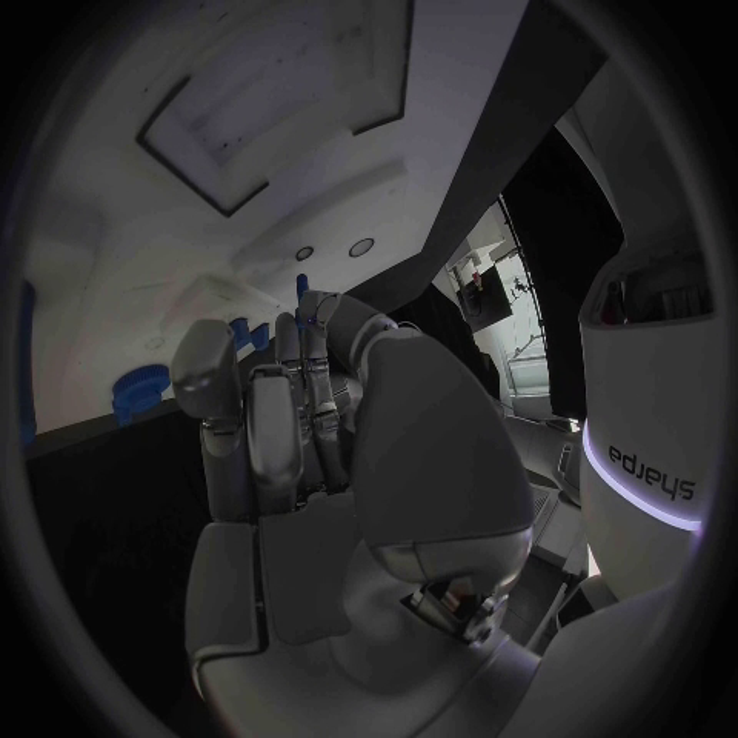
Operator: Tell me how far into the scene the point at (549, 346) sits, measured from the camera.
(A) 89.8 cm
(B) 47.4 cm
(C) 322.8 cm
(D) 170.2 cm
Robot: (A) 89.8 cm
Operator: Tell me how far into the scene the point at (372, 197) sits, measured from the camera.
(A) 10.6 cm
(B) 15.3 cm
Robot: (A) 10.6 cm
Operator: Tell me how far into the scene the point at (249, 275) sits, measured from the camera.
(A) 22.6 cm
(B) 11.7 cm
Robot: (B) 11.7 cm
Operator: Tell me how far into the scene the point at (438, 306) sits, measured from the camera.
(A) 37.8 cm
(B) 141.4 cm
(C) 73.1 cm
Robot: (B) 141.4 cm
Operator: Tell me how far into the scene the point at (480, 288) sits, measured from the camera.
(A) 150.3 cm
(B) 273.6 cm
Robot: (A) 150.3 cm
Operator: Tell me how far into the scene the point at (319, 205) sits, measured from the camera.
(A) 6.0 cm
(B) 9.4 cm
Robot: (B) 9.4 cm
